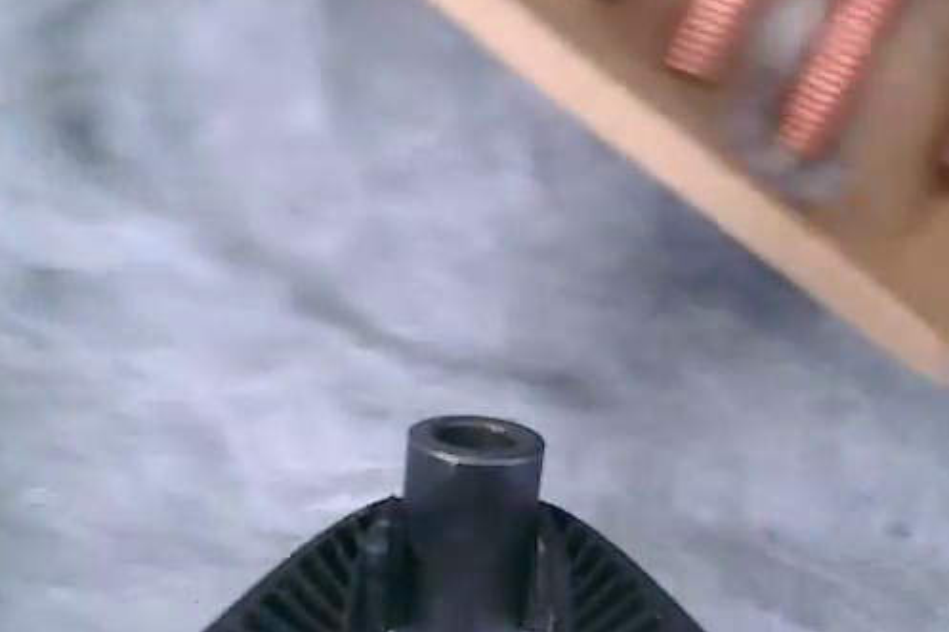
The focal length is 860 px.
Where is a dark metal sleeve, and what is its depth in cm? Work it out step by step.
Location: (472, 466)
Edges: (407, 553), (531, 564)
Apparent size = sqrt((531 - 407)^2 + (564 - 553)^2) = 124 px
True size ≈ 1.8 cm
Depth = focal length * true size / apparent size = 860 * 1.8 / 124 = 12.5 cm
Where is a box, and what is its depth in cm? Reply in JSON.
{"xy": [938, 270], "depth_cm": 13.9}
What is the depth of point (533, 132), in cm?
15.1
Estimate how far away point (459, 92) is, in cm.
15.0
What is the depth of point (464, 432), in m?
0.131
